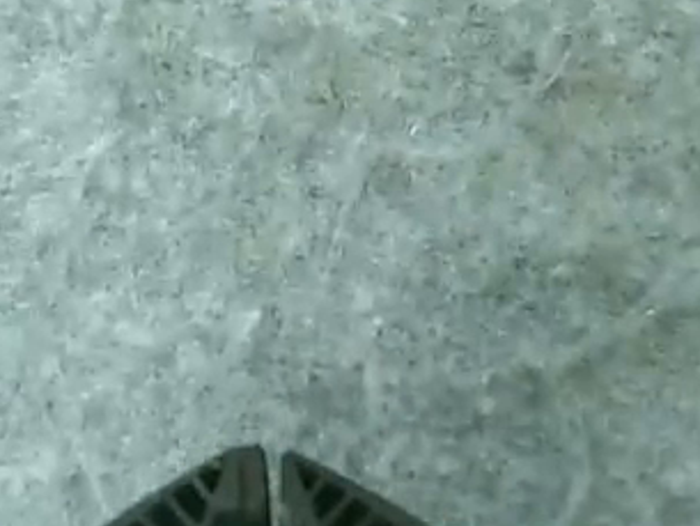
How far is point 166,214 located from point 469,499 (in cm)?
6.7

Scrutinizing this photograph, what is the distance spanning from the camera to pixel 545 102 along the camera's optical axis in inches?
7.23

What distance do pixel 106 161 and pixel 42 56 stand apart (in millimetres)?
23

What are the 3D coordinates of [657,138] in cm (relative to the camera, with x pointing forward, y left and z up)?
(18.3, -5.3, 2.1)

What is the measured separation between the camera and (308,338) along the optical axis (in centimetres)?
16.6

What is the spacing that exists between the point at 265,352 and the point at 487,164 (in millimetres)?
51

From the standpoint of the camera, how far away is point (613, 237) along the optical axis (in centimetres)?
17.6

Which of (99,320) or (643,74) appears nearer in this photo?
(99,320)

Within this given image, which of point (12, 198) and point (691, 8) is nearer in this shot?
point (12, 198)

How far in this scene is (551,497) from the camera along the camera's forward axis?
16.0cm

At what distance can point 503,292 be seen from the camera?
0.561ft

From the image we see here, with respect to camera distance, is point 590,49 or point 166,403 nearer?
point 166,403

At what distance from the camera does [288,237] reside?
172mm

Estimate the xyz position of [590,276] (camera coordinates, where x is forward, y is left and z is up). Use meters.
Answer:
(0.173, -0.040, -0.002)

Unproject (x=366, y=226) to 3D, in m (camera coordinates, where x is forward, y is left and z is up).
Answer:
(0.174, -0.003, 0.006)

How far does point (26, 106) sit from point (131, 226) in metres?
0.03

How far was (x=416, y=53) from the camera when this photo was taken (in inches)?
7.30

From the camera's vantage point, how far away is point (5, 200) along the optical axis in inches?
6.72

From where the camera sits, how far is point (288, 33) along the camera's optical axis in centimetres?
18.5

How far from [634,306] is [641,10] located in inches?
2.23

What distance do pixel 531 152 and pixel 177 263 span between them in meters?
0.06
